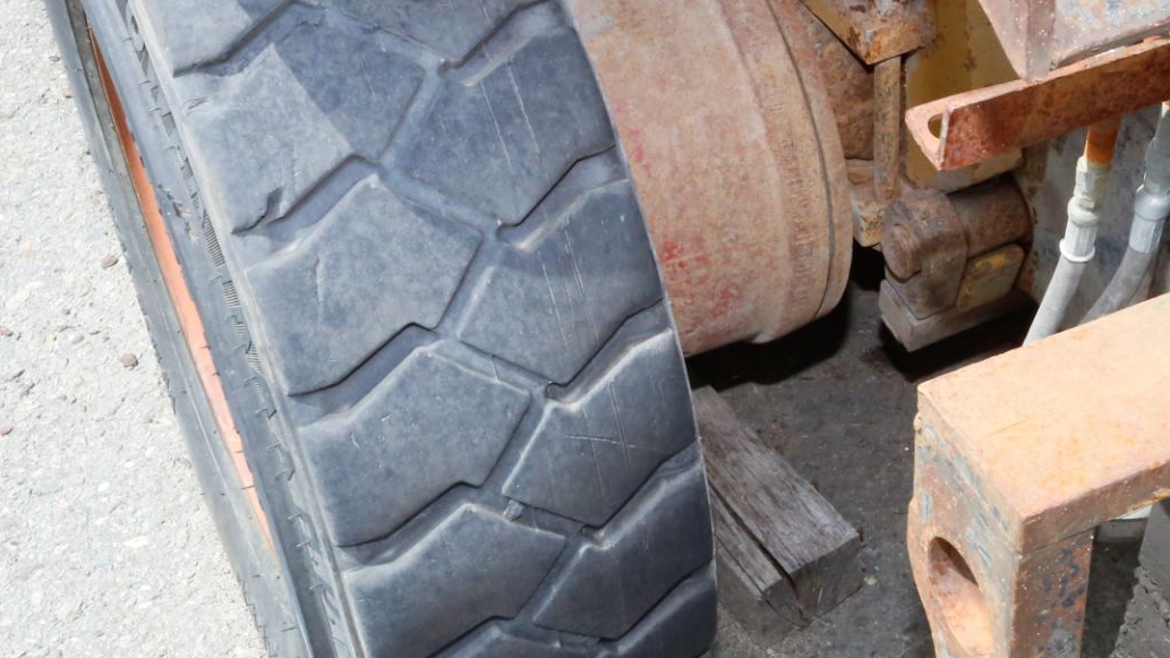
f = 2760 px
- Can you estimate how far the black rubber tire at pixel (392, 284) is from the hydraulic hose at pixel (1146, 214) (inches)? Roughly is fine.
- ~26 inches
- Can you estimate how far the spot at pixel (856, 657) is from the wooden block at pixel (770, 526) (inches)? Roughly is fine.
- ~7 inches
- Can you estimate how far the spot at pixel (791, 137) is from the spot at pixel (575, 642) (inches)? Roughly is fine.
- ~22 inches
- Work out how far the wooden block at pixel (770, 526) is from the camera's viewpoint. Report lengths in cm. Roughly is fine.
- ~281 centimetres
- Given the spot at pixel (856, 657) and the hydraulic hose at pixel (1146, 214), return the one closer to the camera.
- the hydraulic hose at pixel (1146, 214)
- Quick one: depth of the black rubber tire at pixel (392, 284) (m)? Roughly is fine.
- ~2.13 metres
